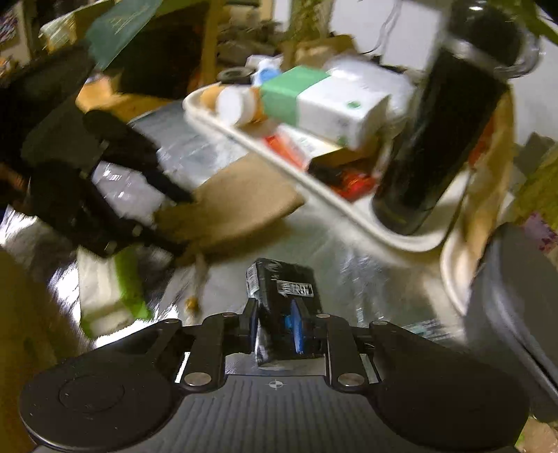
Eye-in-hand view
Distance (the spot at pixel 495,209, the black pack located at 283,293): 0.21 meters
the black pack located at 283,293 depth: 0.14 meters
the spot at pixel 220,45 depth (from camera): 0.67 meters
